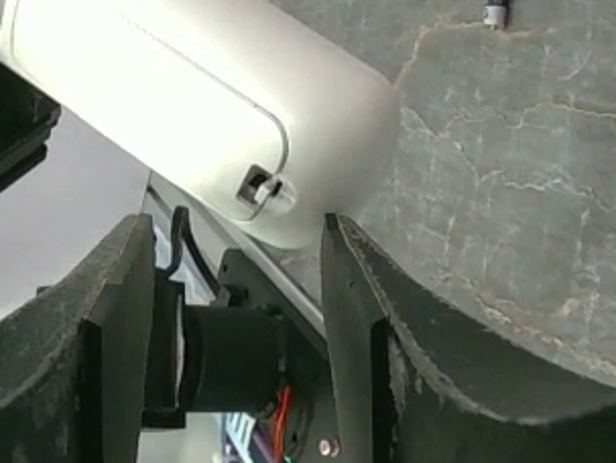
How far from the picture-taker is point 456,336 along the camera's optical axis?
93 mm

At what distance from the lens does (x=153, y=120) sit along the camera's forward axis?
0.494 ft

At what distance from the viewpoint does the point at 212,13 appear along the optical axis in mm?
144

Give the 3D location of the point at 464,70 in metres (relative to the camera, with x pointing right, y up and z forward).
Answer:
(0.075, 0.079, 0.385)

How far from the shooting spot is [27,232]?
0.73 metres

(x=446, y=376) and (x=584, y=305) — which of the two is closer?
(x=446, y=376)

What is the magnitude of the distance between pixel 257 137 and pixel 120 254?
36mm

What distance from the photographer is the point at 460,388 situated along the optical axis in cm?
7.5

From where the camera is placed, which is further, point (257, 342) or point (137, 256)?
point (257, 342)

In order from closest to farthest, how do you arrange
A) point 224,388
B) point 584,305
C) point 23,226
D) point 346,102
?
point 346,102 → point 584,305 → point 224,388 → point 23,226

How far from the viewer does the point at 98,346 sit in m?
0.09

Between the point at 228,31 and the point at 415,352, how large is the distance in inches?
3.10

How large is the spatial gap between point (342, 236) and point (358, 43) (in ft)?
1.16

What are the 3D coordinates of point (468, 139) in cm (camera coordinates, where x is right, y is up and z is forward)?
(7.5, 4.4, 37.9)

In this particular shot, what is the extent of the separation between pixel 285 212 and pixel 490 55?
0.25 meters

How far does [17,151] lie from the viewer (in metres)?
0.20

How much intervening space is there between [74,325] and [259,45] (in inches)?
2.75

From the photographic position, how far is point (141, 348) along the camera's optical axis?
0.13 m

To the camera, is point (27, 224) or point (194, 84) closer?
point (194, 84)

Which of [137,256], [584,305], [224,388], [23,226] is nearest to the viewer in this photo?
[137,256]

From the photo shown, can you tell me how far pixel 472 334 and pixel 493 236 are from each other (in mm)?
274

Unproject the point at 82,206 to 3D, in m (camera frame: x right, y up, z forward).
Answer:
(-0.213, 0.024, 0.739)

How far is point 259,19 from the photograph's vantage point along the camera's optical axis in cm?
14.6
